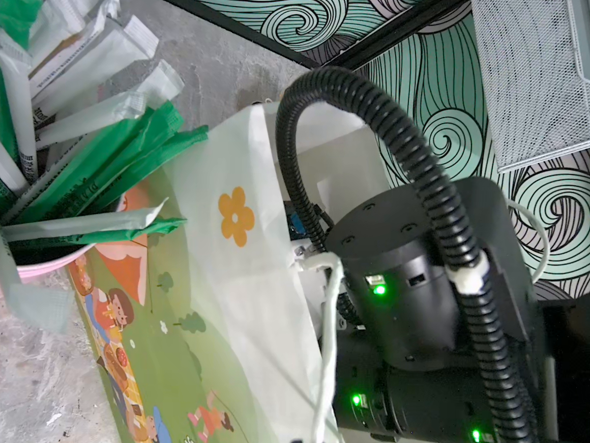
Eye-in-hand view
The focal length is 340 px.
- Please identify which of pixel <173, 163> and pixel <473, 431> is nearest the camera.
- Pixel <473, 431> sits closer.
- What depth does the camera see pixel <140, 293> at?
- 0.225 meters from the camera.
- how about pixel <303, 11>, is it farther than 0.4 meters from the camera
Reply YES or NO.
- YES
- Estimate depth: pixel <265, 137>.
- The camera is 0.154 meters from pixel <265, 137>.
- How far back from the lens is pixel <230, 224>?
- Pixel <230, 224> sits about 0.163 meters away.
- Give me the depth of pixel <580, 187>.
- 0.527 meters or so.
